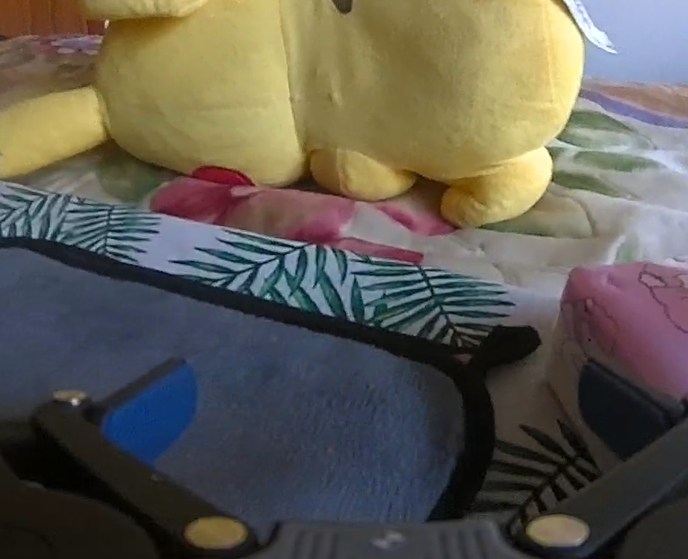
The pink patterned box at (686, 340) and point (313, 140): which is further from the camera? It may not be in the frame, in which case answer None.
Point (313, 140).
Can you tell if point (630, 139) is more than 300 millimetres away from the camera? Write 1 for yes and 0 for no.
1
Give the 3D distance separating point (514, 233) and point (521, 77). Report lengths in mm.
99 millimetres.
